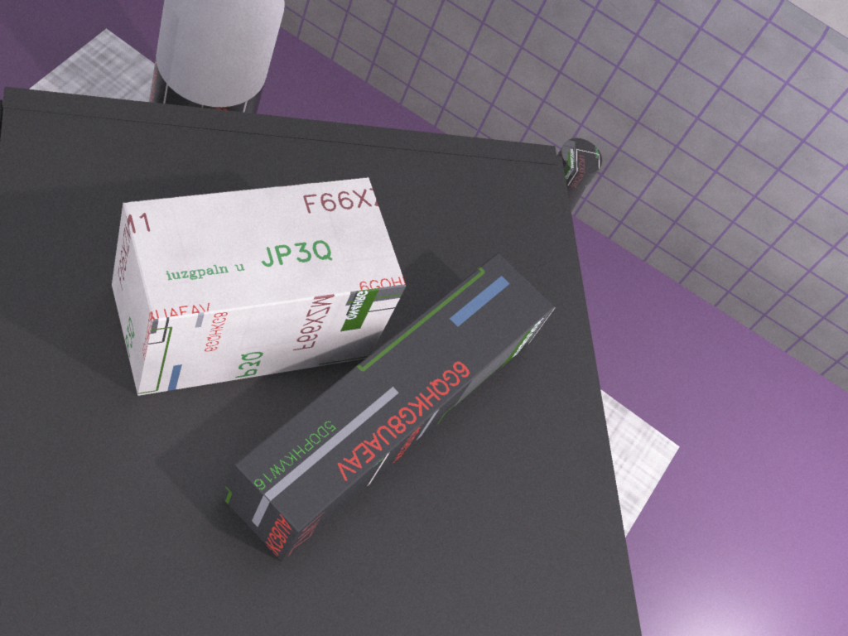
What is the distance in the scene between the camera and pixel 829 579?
44.20 inches

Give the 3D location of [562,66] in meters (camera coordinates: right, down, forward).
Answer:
(0.143, -0.259, 1.313)

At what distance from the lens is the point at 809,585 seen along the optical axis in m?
1.114

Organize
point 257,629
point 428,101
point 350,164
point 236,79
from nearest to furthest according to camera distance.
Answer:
point 257,629
point 350,164
point 236,79
point 428,101

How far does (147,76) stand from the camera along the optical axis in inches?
46.61

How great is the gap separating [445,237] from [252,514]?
0.686ft

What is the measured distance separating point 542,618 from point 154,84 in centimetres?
58.3

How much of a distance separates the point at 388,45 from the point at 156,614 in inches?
37.54

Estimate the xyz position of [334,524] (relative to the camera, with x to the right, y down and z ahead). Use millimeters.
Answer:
(-43, 100, 616)

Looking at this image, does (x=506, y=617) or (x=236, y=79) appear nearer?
(x=506, y=617)

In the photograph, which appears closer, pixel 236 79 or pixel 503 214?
pixel 503 214

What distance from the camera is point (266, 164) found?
710 mm

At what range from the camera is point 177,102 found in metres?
0.998

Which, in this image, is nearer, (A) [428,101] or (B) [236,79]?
(B) [236,79]

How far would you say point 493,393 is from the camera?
678 mm

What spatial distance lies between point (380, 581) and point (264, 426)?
0.096m

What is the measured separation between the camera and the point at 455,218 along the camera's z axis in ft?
2.390

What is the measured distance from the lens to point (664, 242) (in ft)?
4.662

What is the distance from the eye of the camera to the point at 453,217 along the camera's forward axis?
728mm

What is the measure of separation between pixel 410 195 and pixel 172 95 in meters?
0.344

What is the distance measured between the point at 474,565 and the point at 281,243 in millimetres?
184

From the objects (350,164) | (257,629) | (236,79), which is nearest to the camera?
(257,629)

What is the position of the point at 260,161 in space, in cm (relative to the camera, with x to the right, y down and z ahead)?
(-9.1, -8.8, 71.0)
